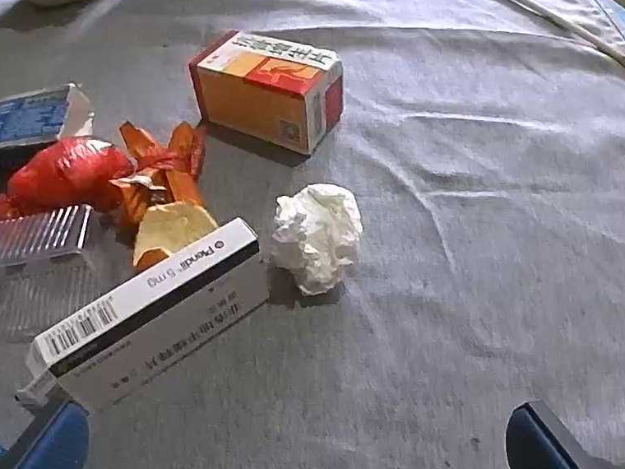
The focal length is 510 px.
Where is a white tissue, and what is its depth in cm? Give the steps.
Location: (315, 228)
Edges: (303, 293), (326, 184)
Size in pixels = sqrt((326 - 303)**2 + (293 - 184)**2) = 111 px
Actual size ~ 5.3 cm
Depth = focal length * actual size / size in pixels = 510 * 5.3 / 111 = 24.4 cm
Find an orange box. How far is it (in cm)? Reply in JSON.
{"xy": [278, 90], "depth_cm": 27.0}
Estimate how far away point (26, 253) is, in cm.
20.9
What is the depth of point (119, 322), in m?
0.19
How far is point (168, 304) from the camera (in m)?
0.20
